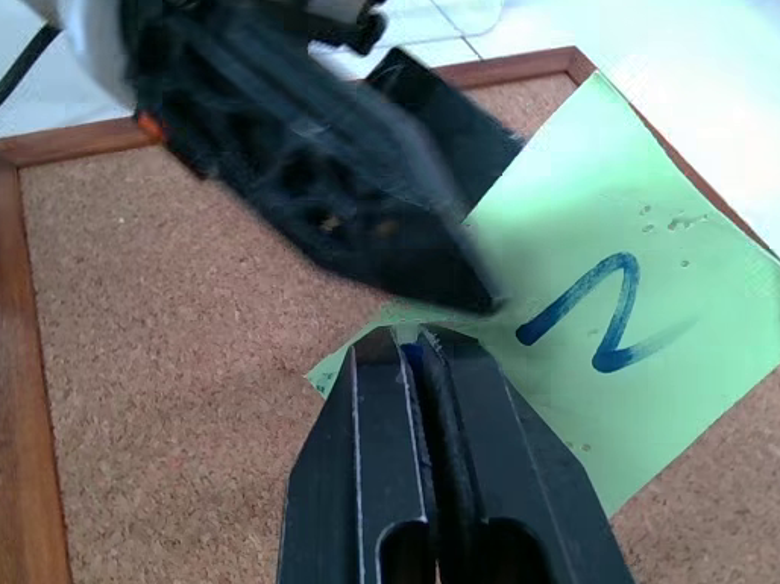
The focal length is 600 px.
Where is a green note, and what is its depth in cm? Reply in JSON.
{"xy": [648, 313], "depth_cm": 10.5}
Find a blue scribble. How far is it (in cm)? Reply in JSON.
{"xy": [610, 358], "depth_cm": 10.7}
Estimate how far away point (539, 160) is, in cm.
11.0
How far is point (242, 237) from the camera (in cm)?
22.6
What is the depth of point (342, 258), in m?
0.109
